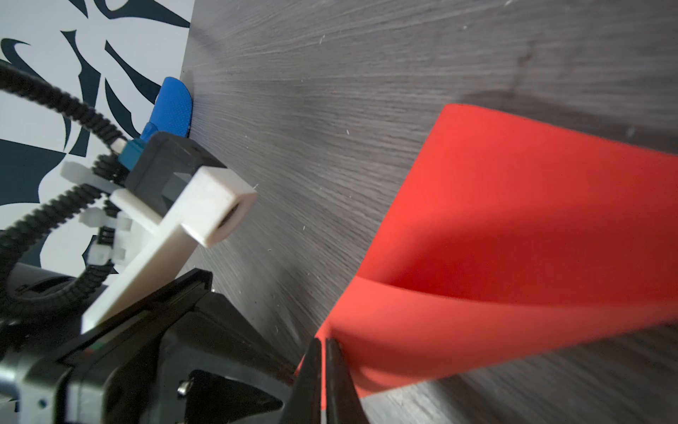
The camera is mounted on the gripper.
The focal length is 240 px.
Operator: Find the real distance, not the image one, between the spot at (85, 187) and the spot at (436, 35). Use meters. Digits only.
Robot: 0.171
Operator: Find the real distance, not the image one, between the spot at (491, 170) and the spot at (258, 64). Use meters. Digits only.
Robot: 0.231
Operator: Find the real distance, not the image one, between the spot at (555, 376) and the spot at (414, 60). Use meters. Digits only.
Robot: 0.123
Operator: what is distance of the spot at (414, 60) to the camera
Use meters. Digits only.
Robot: 0.112
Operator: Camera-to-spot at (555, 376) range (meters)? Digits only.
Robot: 0.069
